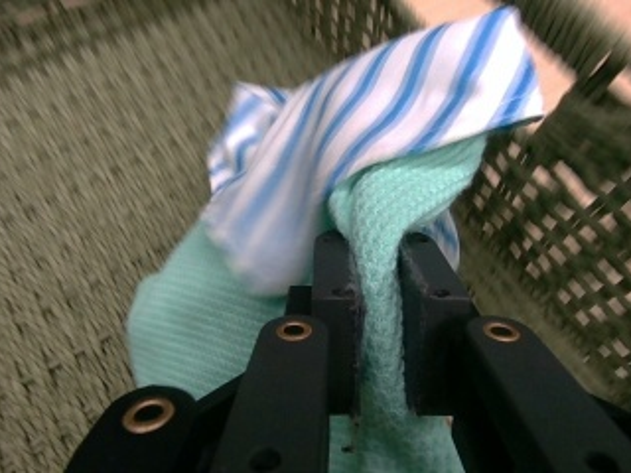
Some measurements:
Along the camera's viewing axis, the mint cloth seen at x=379, y=209 is 96 mm out.
Of point x=373, y=138 and point x=6, y=180, nearest the camera position is point x=373, y=138.
Looking through the camera, point x=517, y=249 is about 192 mm away.
The 3D distance between the mint cloth seen at x=379, y=209 and point x=517, y=249 comes to 124 mm.
Point x=194, y=95 is more remote from the camera than point x=393, y=300 by 144 mm.
Point x=140, y=203 lies at roughly 208 mm from the camera.
The camera's distance to point x=26, y=168 comes out to 214 mm.
The 3D distance between point x=26, y=168 and point x=373, y=138 comes to 191 mm.
